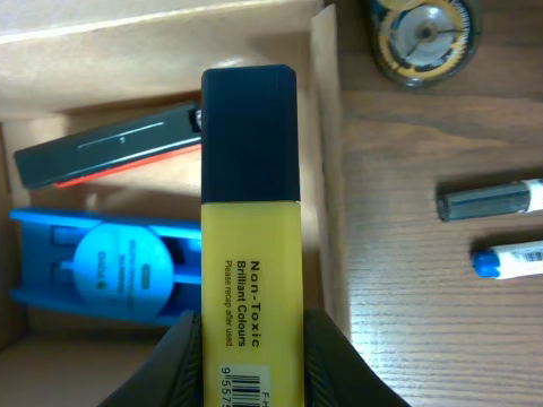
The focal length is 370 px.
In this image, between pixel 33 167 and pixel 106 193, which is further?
pixel 106 193

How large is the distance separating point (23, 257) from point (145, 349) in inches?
3.56

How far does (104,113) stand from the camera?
20.4cm

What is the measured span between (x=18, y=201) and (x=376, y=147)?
0.693 feet

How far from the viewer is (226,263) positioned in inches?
3.20

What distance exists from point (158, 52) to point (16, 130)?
142 mm

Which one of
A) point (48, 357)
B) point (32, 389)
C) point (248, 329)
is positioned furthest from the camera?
point (48, 357)

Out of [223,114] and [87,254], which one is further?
[87,254]

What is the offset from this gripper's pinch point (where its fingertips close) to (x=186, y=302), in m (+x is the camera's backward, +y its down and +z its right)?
(-0.093, 0.017, -0.040)

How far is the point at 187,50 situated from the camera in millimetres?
126

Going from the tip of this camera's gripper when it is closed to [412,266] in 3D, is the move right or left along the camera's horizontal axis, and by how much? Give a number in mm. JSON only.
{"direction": "right", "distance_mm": 79}

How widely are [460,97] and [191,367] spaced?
0.595ft

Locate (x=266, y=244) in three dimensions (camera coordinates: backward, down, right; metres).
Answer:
(-0.081, 0.009, -0.001)

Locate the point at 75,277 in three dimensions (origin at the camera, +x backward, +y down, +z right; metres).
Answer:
(-0.185, 0.038, -0.101)

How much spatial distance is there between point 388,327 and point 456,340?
0.04 meters

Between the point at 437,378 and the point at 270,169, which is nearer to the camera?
the point at 270,169

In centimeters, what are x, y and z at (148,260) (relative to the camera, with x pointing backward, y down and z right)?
(-18.0, 2.8, -6.1)

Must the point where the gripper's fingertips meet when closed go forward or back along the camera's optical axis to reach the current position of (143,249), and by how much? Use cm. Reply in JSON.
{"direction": "forward", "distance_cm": 8.5}

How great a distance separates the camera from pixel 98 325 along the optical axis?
215 mm

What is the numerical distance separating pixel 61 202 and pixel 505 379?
0.27 m

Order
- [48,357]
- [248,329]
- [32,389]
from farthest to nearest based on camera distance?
[48,357] > [32,389] > [248,329]

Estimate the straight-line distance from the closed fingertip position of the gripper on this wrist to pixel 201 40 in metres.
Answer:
0.09

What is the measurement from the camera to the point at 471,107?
7.37 inches

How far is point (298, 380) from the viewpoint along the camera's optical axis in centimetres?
8.1

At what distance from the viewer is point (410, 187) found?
0.19 meters

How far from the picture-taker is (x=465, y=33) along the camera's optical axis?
17.5 cm

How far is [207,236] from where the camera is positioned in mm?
82
